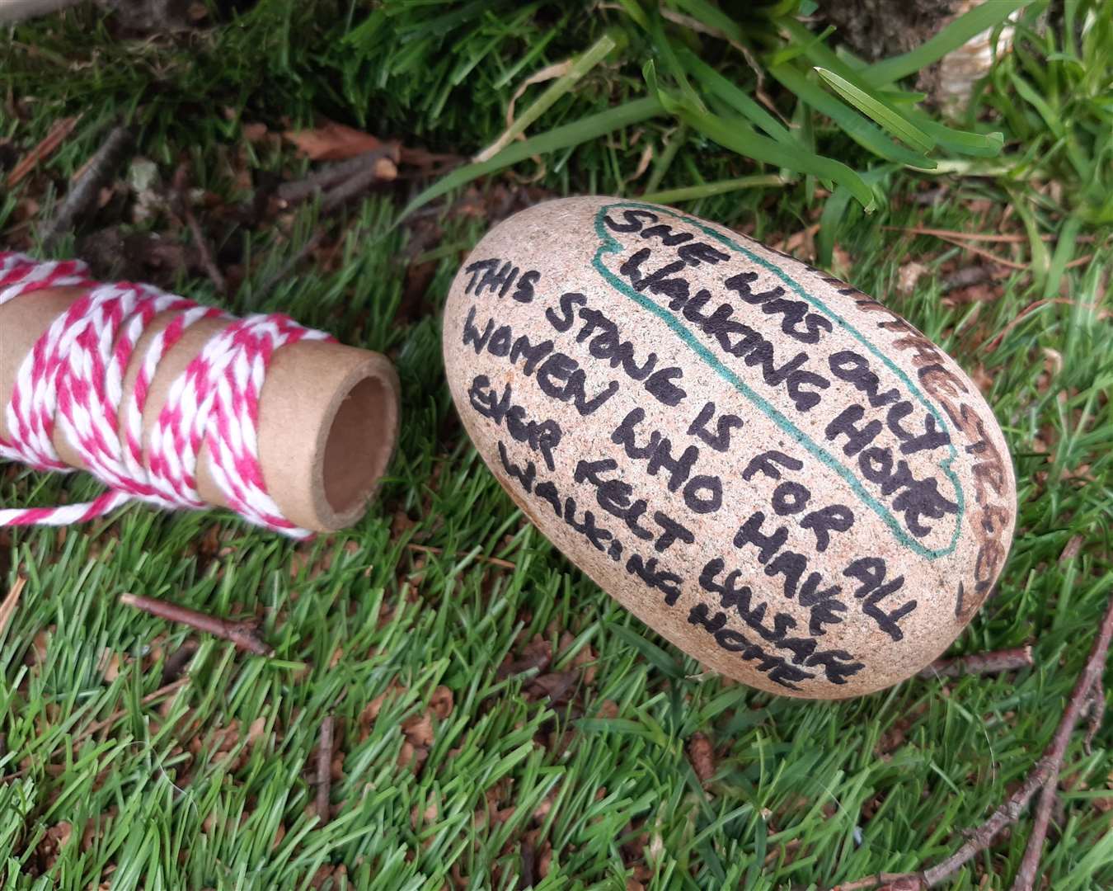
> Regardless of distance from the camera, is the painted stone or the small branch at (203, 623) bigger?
the painted stone
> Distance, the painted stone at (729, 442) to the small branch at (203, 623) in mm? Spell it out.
ninety-one millimetres
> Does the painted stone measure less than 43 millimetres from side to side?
no
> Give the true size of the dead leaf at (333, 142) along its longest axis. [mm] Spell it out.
twenty-two millimetres
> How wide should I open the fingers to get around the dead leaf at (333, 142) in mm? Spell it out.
seven millimetres
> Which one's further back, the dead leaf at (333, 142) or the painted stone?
the dead leaf
